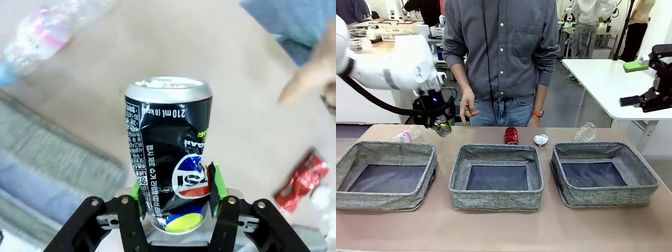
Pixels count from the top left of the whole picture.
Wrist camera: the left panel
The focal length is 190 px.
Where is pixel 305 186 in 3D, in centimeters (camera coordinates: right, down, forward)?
(24.6, 10.5, 27.3)

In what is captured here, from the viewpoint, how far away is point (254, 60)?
0.707 feet

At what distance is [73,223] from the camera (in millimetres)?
86

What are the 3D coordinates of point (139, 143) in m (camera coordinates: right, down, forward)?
(-0.017, 0.009, 0.109)

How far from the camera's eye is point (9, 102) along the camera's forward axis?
19.3 centimetres

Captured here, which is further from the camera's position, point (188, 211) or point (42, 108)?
point (42, 108)

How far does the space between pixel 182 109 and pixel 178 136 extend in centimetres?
1.5

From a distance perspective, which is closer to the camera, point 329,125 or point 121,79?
point 121,79

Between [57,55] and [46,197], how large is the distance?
23.1 centimetres

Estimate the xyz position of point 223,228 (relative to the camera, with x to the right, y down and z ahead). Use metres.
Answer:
(0.028, 0.052, 0.087)

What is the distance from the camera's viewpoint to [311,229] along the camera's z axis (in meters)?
0.42

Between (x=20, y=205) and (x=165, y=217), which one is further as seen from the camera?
(x=20, y=205)

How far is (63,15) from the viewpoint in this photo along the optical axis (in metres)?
0.17

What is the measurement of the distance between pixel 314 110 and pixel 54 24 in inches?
15.72

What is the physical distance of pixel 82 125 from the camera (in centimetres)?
22.8

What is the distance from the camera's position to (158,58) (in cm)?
20.6

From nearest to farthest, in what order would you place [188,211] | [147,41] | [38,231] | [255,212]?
[255,212] < [188,211] < [147,41] < [38,231]

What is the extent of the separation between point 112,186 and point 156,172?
120 millimetres

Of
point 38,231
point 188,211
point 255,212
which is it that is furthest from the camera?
point 38,231

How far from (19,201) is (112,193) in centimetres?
23.8

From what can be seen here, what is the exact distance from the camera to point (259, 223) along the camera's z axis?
9.2 cm

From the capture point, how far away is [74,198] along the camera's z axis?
0.875ft
